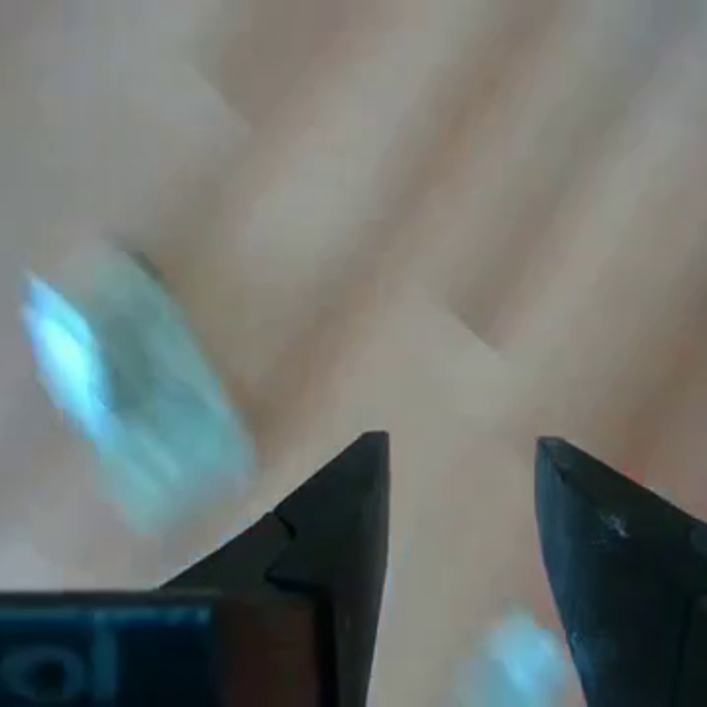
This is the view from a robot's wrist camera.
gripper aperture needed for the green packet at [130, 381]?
35 mm.
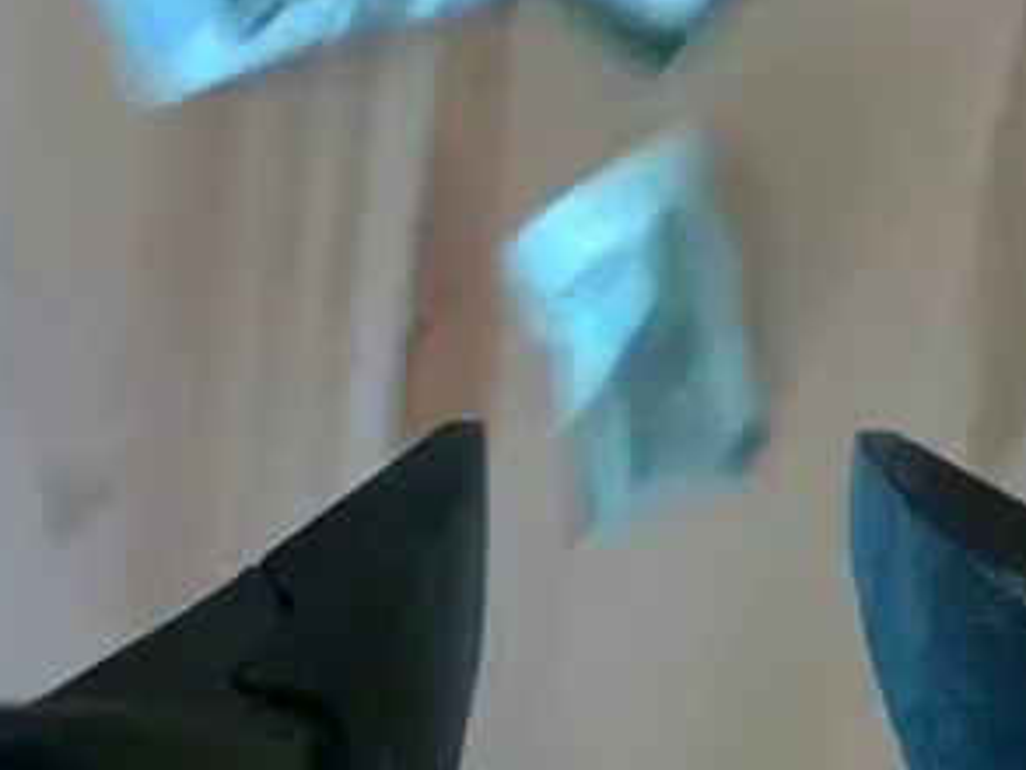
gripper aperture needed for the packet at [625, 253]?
33 mm.
